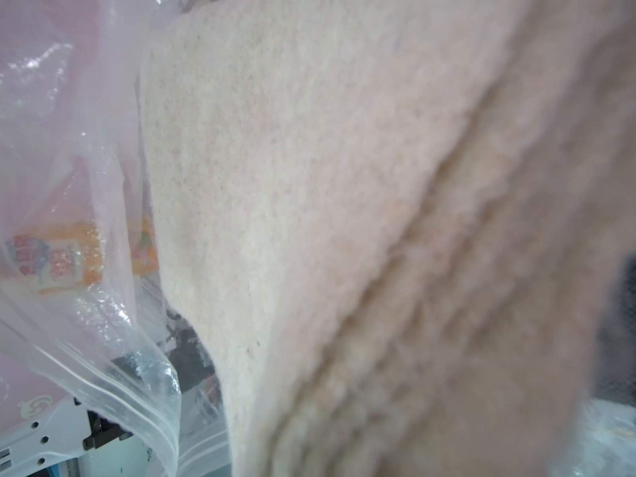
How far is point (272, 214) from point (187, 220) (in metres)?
0.09

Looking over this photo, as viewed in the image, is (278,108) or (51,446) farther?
(51,446)

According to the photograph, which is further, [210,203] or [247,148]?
[210,203]

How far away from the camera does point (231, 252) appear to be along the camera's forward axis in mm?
120

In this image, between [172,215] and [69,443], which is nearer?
[172,215]

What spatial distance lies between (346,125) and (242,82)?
56 mm

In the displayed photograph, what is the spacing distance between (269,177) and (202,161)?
0.183 feet

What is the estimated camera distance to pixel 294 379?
0.07 meters

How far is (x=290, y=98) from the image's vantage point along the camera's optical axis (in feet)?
0.26

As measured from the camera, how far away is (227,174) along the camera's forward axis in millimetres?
111

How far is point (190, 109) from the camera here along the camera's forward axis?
0.428ft

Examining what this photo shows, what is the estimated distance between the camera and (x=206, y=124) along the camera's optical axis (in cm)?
11.9

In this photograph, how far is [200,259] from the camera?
0.481ft

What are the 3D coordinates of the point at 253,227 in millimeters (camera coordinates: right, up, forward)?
(-24, 4, 101)

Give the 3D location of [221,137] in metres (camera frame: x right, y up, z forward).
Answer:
(-0.041, 0.039, 0.111)

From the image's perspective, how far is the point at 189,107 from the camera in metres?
0.13

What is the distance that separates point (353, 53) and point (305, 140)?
0.02 m
